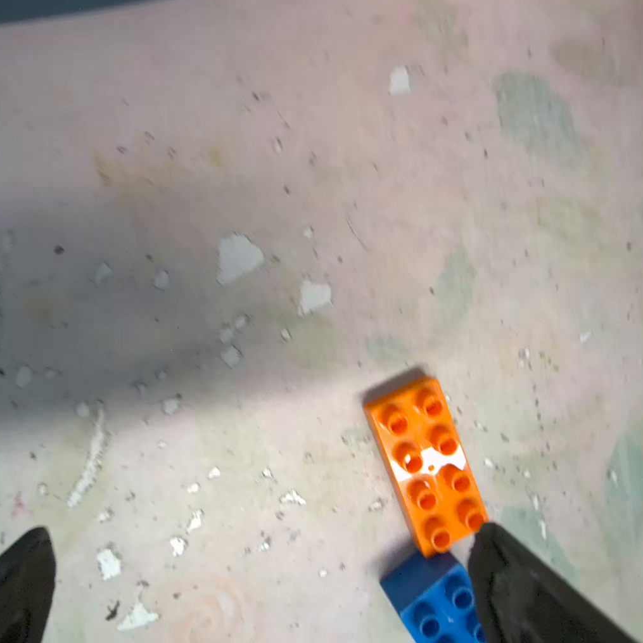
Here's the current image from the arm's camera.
Is it left or right that the small blue lego seen at (430, 593) needs to move in order to be horizontally centred in the image?
[A] right
[B] left
=> B
Relative to the gripper, is the small orange studded plastic brick seen at (409, 417) positioned on the left or the right in this image?
[A] right
[B] left
=> A
If the gripper moves 0.09 meters forward, will its fingertips overshoot the small blue lego seen at (430, 593)?
[A] No
[B] Yes
=> B
Where is the small blue lego seen at (430, 593) vertically in the frame compared to the small orange studded plastic brick seen at (409, 417), up or down?
[A] down
[B] up
=> A
